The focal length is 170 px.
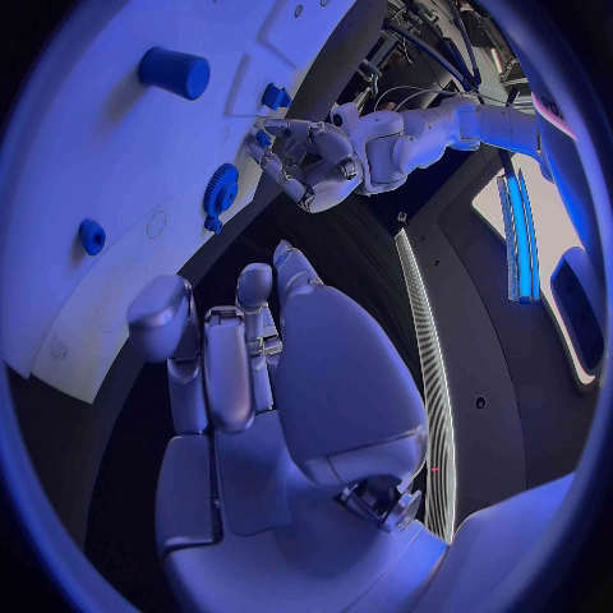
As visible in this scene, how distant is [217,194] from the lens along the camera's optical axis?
0.180m

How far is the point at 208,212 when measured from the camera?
18.5 cm

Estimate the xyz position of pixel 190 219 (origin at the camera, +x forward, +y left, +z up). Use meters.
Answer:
(0.169, 0.131, 0.082)

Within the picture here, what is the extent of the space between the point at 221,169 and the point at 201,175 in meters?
0.034

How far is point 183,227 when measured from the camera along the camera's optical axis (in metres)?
0.162

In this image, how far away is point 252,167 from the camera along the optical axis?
252 mm

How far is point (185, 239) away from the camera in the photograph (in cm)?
17.9

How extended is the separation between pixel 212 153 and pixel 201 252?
14.1 centimetres

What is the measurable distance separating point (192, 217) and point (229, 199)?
0.053 meters

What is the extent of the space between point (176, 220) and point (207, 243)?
0.116m

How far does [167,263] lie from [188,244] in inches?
1.49

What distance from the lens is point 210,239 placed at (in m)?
0.257

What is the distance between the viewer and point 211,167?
152 millimetres

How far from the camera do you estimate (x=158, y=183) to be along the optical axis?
9.5 cm

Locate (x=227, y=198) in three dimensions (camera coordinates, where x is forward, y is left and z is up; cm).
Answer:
(19.4, 9.5, 11.1)

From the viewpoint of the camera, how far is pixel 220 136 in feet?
0.430

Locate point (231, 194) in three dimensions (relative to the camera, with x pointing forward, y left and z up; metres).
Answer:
(0.200, 0.093, 0.118)
